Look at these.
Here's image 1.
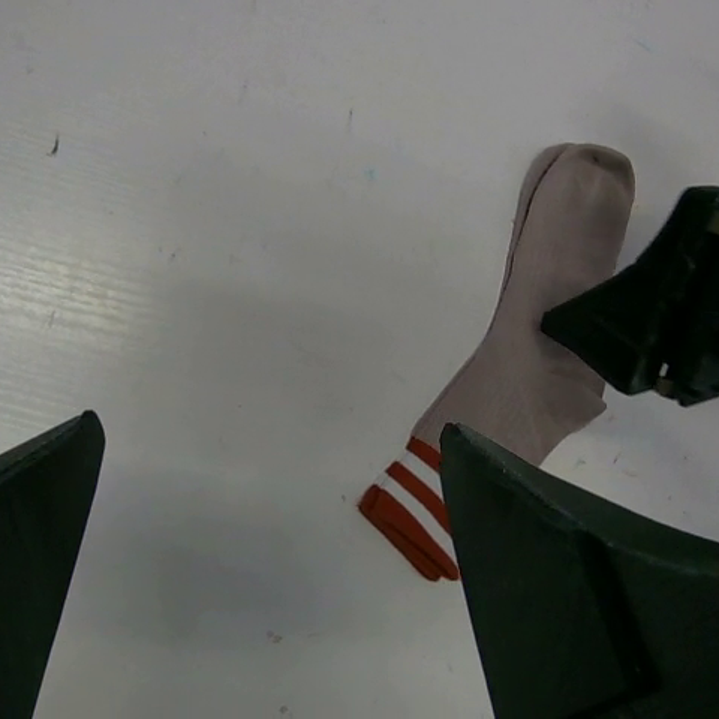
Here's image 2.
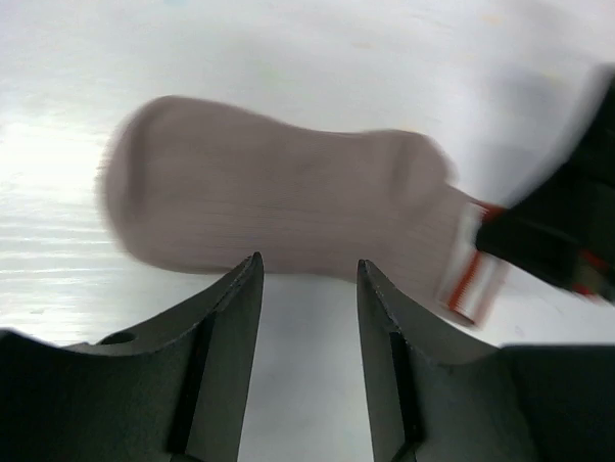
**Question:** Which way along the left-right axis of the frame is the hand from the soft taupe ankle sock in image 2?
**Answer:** right

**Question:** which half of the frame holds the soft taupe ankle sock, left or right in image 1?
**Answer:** right

